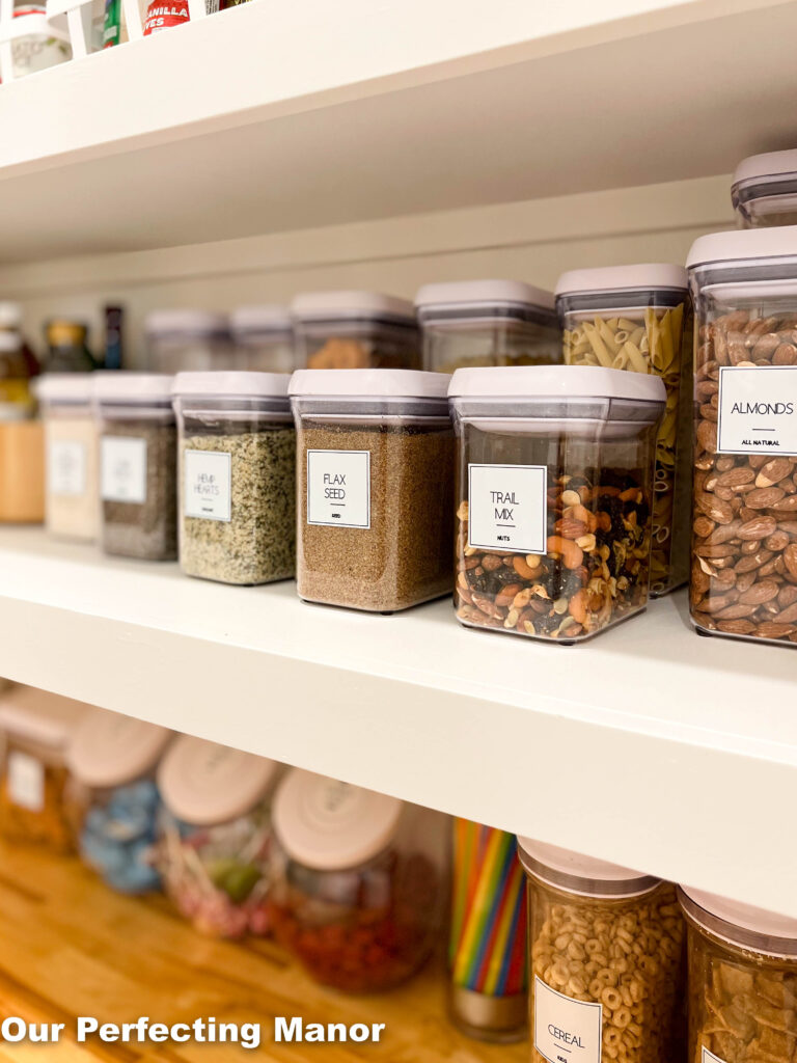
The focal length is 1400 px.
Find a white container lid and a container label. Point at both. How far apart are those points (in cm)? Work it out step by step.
White container lid: at (333, 821), depth ≈ 116.3 cm
Container label: at (506, 508), depth ≈ 87.8 cm
Difference across the image ≈ 28.3 cm
Depth difference = 116.3 - 87.8 = 28.5 cm
Total distance = √(difference across the image² + depth difference²) = √(28.3² + 28.5²) = 40.2 cm
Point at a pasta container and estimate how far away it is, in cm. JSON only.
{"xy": [649, 347], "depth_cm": 95.9}
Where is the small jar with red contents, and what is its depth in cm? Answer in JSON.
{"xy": [356, 882], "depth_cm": 113.2}
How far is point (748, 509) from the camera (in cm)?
84.6
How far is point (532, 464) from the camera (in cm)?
87.3
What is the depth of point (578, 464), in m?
0.867
